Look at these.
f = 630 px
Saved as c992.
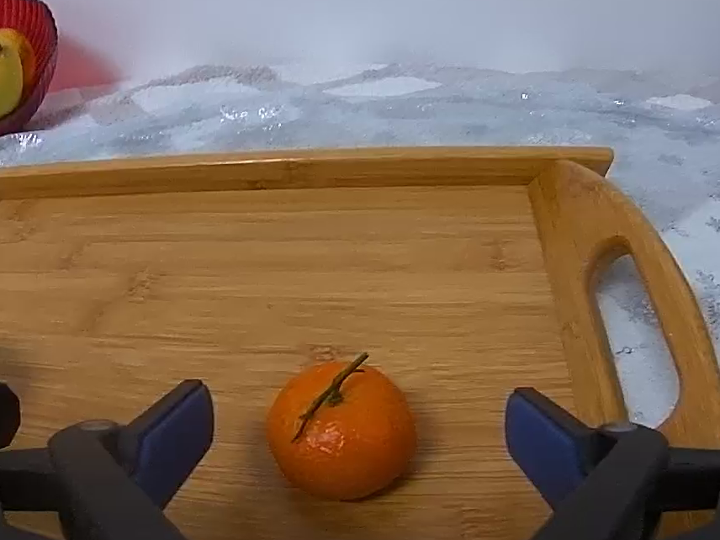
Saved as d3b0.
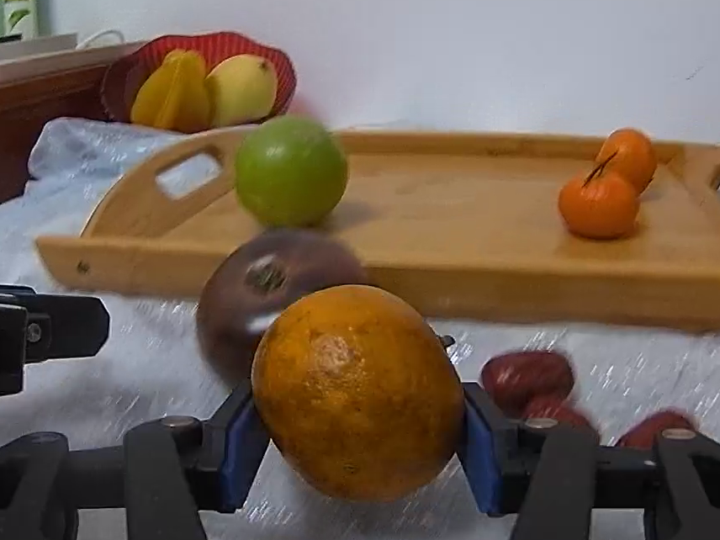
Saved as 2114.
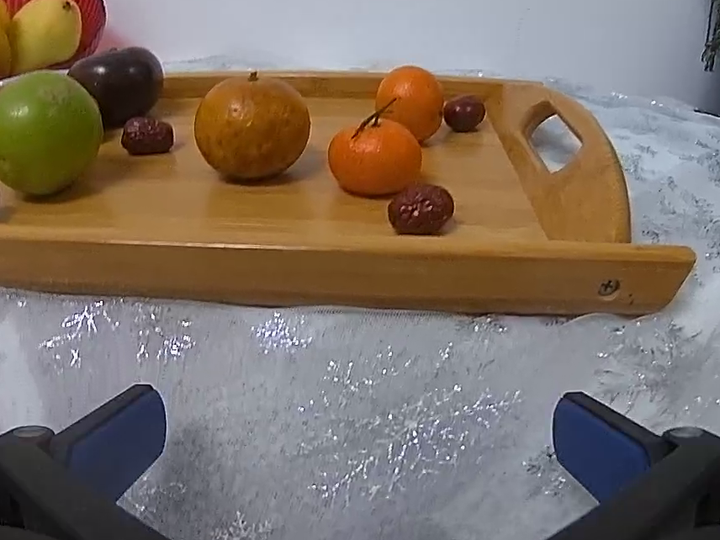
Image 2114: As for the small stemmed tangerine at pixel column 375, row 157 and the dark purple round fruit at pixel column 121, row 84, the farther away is the dark purple round fruit.
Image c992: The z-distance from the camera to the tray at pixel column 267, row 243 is 27cm.
